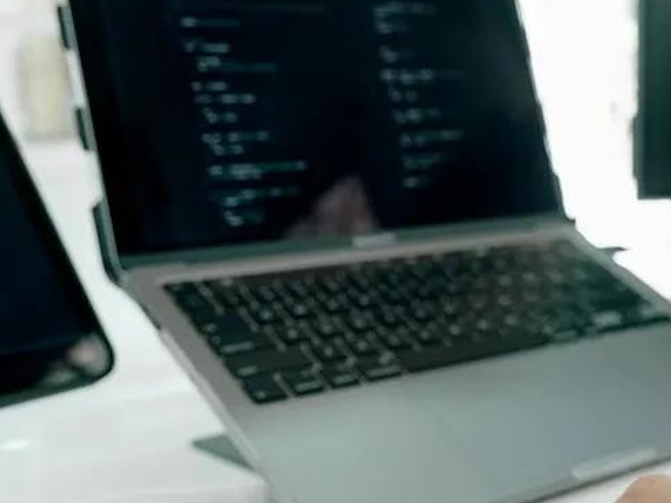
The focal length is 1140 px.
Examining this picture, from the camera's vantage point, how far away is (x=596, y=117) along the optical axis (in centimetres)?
345

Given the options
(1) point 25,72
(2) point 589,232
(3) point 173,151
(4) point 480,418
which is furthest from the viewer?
(1) point 25,72

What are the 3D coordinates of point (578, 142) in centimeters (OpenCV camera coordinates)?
(74, -34, 347)

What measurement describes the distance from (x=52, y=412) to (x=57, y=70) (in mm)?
2497

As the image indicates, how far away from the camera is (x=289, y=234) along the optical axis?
0.79 m

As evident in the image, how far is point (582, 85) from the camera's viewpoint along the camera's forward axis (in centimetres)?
351

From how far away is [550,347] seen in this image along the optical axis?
2.38ft

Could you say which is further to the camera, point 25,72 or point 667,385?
point 25,72

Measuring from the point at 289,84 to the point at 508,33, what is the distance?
0.20 meters

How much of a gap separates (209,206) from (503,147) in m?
0.25

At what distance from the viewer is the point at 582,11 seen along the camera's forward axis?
3497 mm

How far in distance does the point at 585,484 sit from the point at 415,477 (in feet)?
0.32

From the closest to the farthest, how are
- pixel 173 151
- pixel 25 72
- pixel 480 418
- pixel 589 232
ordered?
pixel 480 418, pixel 173 151, pixel 589 232, pixel 25 72

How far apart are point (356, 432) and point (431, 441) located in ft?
0.13

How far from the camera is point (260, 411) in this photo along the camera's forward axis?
617mm

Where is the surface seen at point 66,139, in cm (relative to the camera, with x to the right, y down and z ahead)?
(-73, -31, 333)

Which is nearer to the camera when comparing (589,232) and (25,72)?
(589,232)

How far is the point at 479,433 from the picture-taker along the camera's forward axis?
63 cm

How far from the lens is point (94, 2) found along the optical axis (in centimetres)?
75

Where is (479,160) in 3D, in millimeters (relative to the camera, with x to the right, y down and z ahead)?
(110, -70, 876)

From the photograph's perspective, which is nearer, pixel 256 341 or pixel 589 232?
pixel 256 341

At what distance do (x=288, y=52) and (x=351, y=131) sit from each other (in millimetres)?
69

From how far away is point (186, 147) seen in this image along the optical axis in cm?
76
